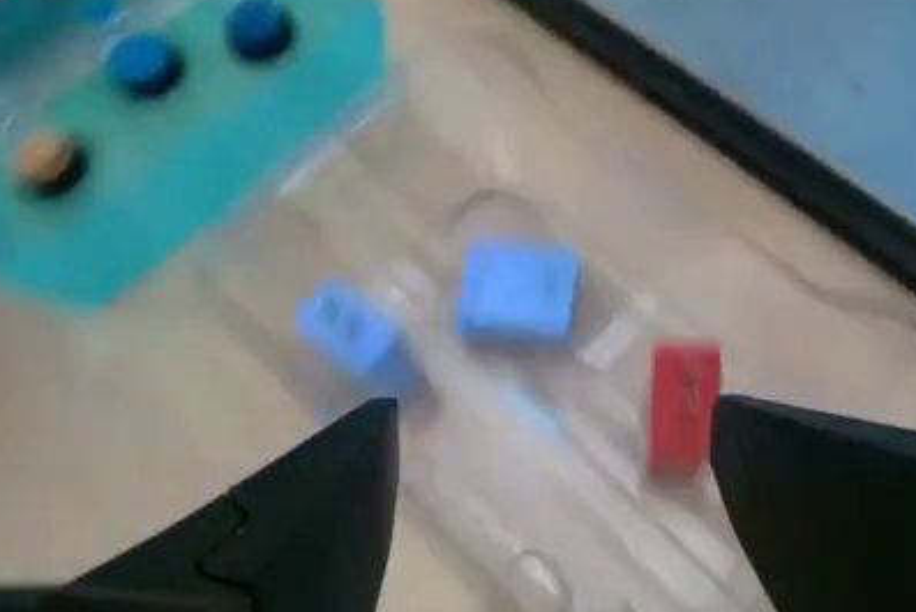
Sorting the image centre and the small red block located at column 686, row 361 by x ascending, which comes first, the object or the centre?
the centre

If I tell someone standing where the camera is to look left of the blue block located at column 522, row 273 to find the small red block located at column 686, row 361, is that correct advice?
no

